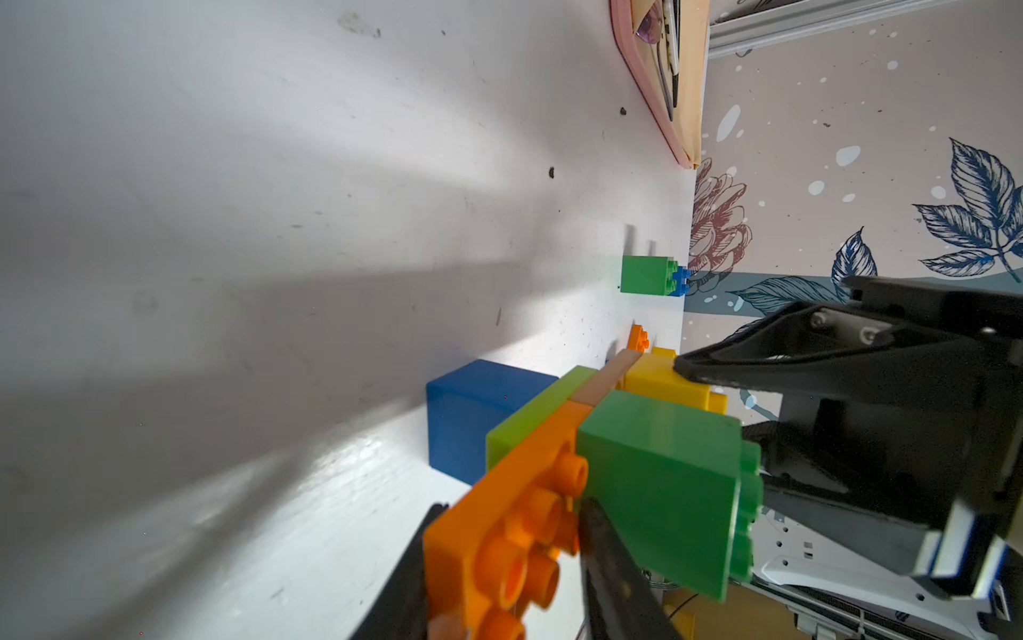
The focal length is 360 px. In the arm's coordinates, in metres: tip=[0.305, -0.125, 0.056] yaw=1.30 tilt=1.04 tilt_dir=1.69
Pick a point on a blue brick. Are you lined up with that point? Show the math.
Blue brick: pixel (475, 415)
Where the gripper would land, going straight down: (510, 516)
Error right in the picture ≈ 0.019 m, ignoring height (the point only appears left of the landing spot because of the viewpoint)
Error up in the picture ≈ 0.015 m
Picture right, in the arm's axes = (cos(yaw), sin(yaw)) = (cos(1.30), sin(1.30)) = (0.267, 0.964)
Picture up, in the arm's axes = (-sin(yaw), cos(yaw)) = (-0.964, 0.267)
Move = error right · picture right + error up · picture up = 0.019 · (0.267, 0.964) + 0.015 · (-0.964, 0.267) = (-0.009, 0.022) m
Target = tip + move = (0.305, -0.125) + (-0.009, 0.022) = (0.296, -0.103) m
Length of the move = √((-0.009)² + 0.022²) = 0.024 m
Lined up (within 0.02 m)? 0.024 ≥ 0.02, so no
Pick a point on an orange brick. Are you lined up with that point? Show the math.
Orange brick: pixel (497, 543)
Where the gripper would land, going straight down: (510, 516)
Error right in the picture ≈ -0.024 m
Error up in the picture ≈ 0.014 m, ignoring height (the point only appears below the landing spot because of the viewpoint)
Picture right, in the arm's axes = (cos(yaw), sin(yaw)) = (cos(1.30), sin(1.30)) = (0.267, 0.964)
Picture up, in the arm's axes = (-sin(yaw), cos(yaw)) = (-0.964, 0.267)
Move = error right · picture right + error up · picture up = -0.024 · (0.267, 0.964) + 0.014 · (-0.964, 0.267) = (-0.020, -0.019) m
Target = tip + move = (0.305, -0.125) + (-0.020, -0.019) = (0.285, -0.144) m
Length of the move = √((-0.020)² + (-0.019)²) = 0.028 m
Lined up (within 0.02 m)? 0.028 ≥ 0.02, so no
